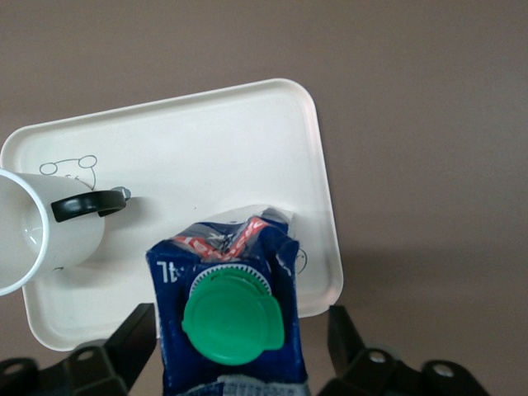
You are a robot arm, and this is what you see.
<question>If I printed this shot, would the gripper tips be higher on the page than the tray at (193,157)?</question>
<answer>No.</answer>
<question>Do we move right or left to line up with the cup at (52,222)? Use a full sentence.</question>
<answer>Measured against the claw, the cup at (52,222) lies left.</answer>
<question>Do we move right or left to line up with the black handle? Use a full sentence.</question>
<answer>Measured against the claw, the black handle lies left.</answer>
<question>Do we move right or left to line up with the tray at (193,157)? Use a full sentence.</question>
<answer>Measured against the claw, the tray lies left.</answer>
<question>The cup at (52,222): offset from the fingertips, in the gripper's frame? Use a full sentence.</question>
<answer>The hand-frame displacement from the fingertips to the cup at (52,222) is 14.7 centimeters to the left, 3.4 centimeters up and 7.6 centimeters forward.</answer>
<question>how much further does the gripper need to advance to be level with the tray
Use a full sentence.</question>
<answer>Measured along the approach axis, the fingertips are short of the tray by 15.6 centimeters.</answer>
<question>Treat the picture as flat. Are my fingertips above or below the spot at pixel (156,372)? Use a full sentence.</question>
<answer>In the picture, the fingertips are above the spot at pixel (156,372).</answer>
